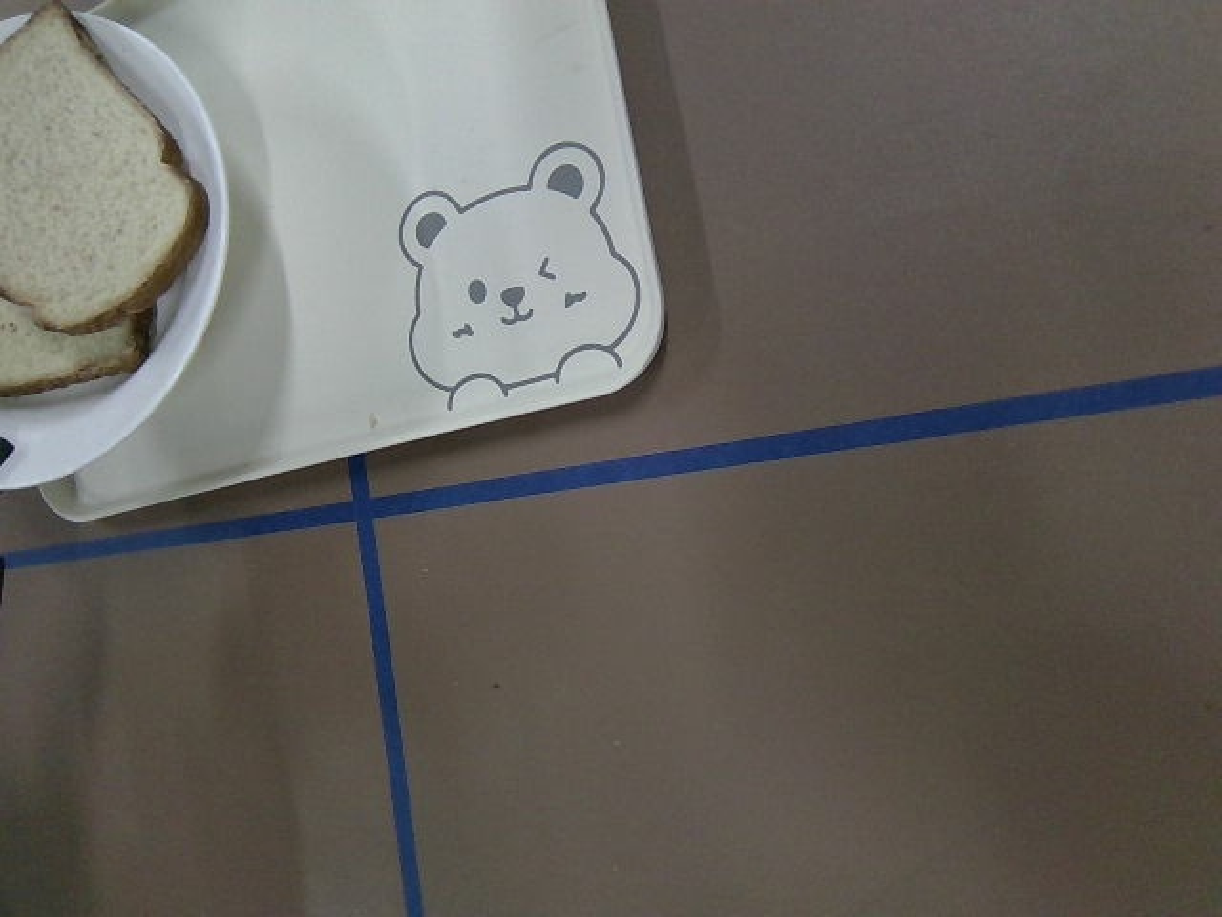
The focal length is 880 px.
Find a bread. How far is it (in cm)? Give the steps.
Location: (104, 211)
Edge pixels: (104, 62), (104, 325)
Span in the image = 325 - 62 = 263 px
Actual span ≈ 12.0 cm
Distance = focal length · actual span / span in the image = 880 · 12.0 / 263 = 40.2 cm
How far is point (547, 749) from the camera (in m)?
0.392
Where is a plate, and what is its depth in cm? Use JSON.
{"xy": [65, 428], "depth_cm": 42.2}
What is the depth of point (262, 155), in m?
0.440
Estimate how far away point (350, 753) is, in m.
0.430
